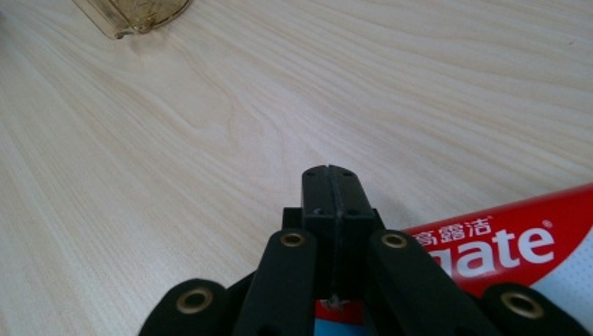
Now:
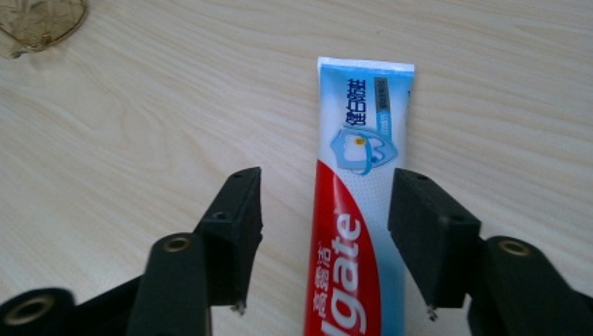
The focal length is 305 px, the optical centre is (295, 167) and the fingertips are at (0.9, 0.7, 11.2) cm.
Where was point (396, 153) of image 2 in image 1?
out of view
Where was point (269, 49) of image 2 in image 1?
[415, 53]
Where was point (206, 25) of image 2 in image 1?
[331, 19]
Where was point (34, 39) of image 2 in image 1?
[138, 21]
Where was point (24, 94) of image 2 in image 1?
[121, 79]
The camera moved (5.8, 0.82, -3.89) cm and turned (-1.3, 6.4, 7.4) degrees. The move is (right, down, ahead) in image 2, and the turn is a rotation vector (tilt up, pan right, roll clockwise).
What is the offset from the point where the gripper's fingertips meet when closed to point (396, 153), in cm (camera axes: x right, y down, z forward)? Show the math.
In image 1: out of view, so can't triangulate
Estimated depth ≈ 14.4 cm
Right of the camera = (x - centre x) × depth / focal length = (396 - 295) × 14.4 / 305 = 4.8 cm
Down from the camera = (y - centre y) × depth / focal length = (153 - 167) × 14.4 / 305 = -0.7 cm
From the fingertips = (right, down, depth) - fingertips = (4.8, -0.7, 14.4) - (0.9, 0.7, 11.2) = (3.9, -1.4, 3.2) cm
Between the fingers? no
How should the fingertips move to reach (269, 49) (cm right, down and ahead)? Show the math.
In image 1: (415, 53)
Lens distortion: small
Without the rotation = (415, 53) rotated by (1.3, -6.4, -7.4) degrees = (363, 37)
Parallax in x = 363 - 269 = 94 px
Pixels from centre = 363 - 295 = 68 px
Depth = (focal length × move right - pixels from centre × move ahead) / parallax = (305 × 5.8 - 68 × (-3.89)) / 94 = (1769 - (-264.52)) / 94 = 2033.52 / 94 = 21.6 cm
Right of the camera = (x - centre x) × depth / focal length = (269 - 295) × 21.6 / 305 = -1.8 cm
Down from the camera = (y - centre y) × depth / focal length = (49 - 167) × 21.6 / 305 = -8.4 cm
From the fingertips = (right, down, depth) - fingertips = (-1.8, -8.4, 21.6) - (0.9, 0.7, 11.2) = (-2.7, -9.1, 10.4) cm
Between the fingers? no
